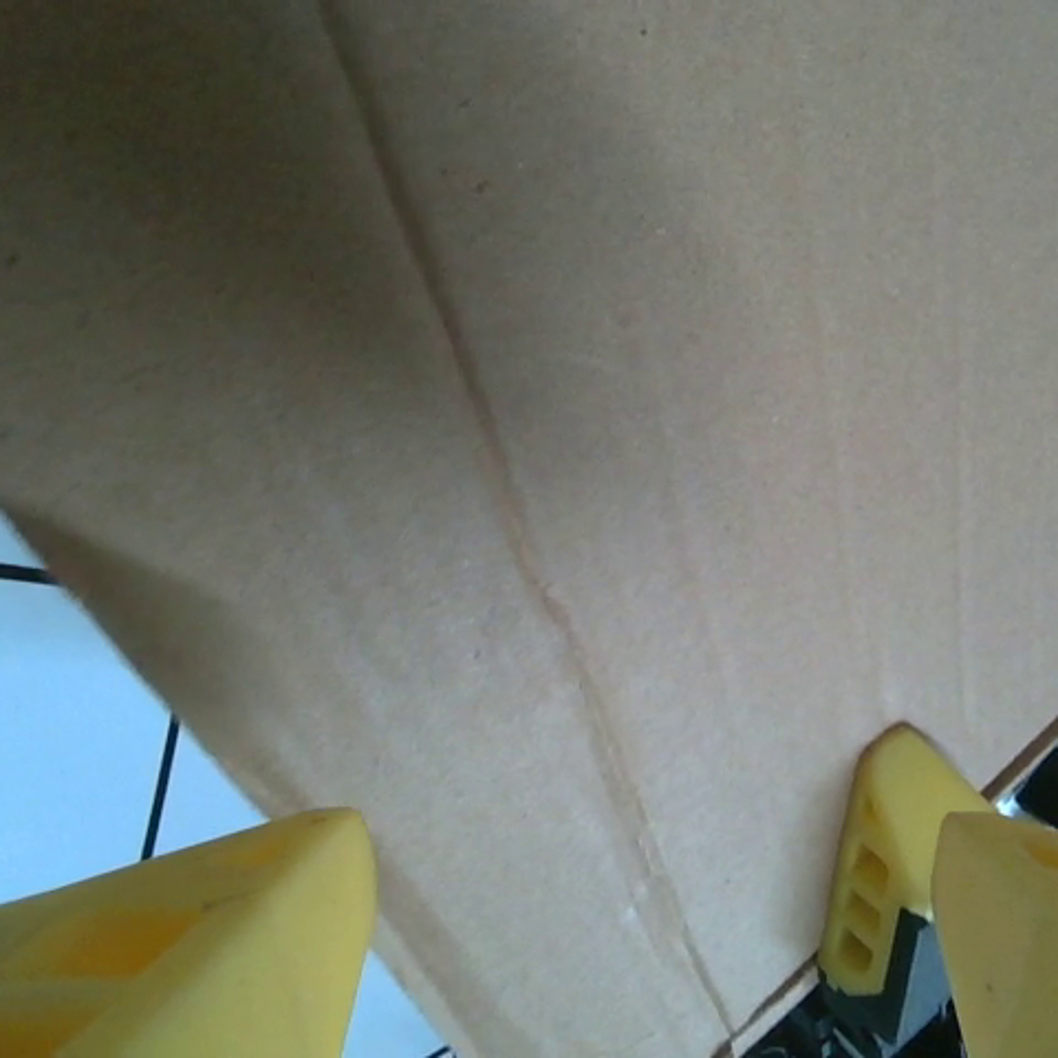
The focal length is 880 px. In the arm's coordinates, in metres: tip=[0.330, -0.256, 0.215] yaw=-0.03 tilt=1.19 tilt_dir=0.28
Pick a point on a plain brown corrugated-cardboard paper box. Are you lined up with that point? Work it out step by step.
Plain brown corrugated-cardboard paper box: pixel (567, 413)
Going straight down, the gripper lands at: (306, 773)
Gap right in the image ≈ 0.028 m
Gap up in the image ≈ 0.046 m
Image right, in the arm's axes = (cos(yaw), sin(yaw)) = (cos(-0.03), sin(-0.03)) = (1.000, -0.030)
Image up, in the arm's axes = (-sin(yaw), cos(yaw)) = (0.030, 1.000)
Move = gap right × image right + gap up × image up = 0.028 × (1.000, -0.030) + 0.046 × (0.030, 1.000) = (0.029, 0.045) m
Goal = tip + move = (0.330, -0.256) + (0.029, 0.045) = (0.359, -0.211) m
Distance to move = √(0.029² + 0.045²) = 0.054 m
Lined up (within 0.02 m)? 0.054 ≥ 0.02, so no
